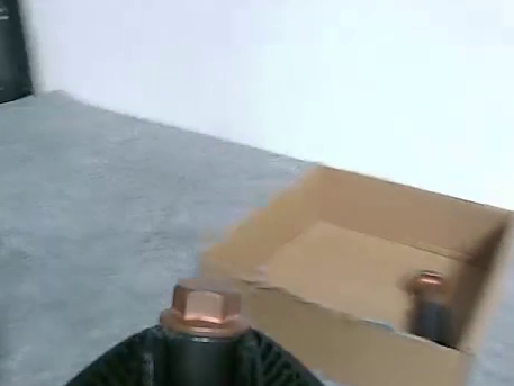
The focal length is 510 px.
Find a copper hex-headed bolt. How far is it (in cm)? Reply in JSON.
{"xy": [205, 310], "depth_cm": 11.1}
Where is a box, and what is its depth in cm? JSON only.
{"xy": [322, 262], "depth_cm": 36.5}
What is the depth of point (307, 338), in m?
0.27
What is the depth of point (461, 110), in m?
0.42
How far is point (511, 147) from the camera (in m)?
0.41
